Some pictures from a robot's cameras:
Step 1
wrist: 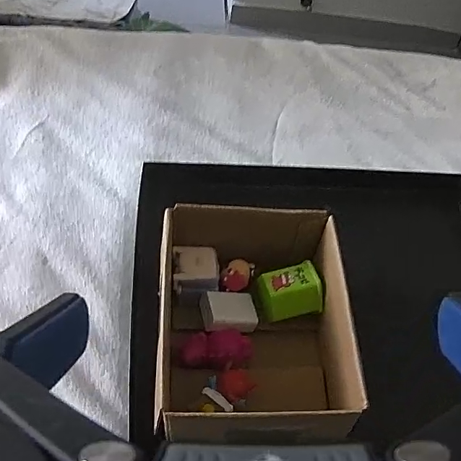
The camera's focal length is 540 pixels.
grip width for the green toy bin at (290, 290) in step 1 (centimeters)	6.3
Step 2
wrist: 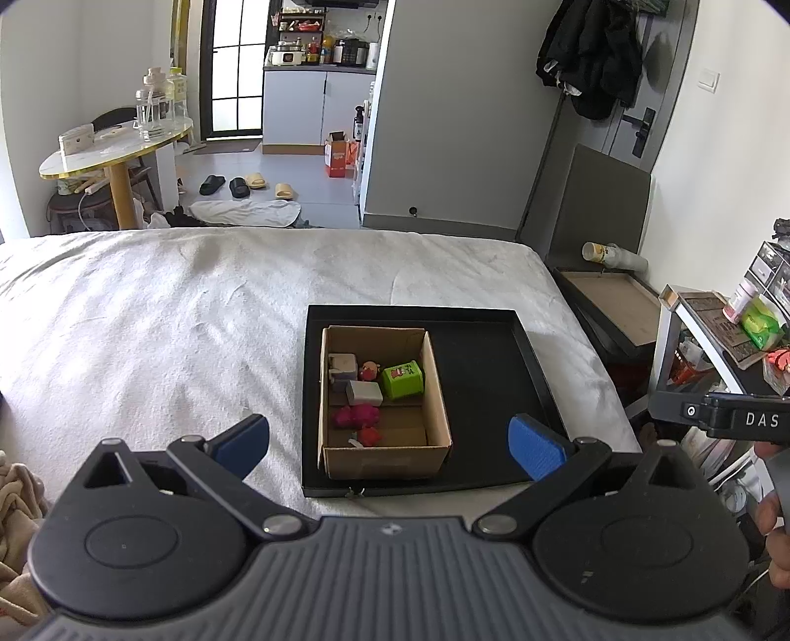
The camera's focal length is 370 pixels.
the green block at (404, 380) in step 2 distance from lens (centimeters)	52.8
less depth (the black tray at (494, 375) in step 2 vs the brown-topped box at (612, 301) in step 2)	black tray
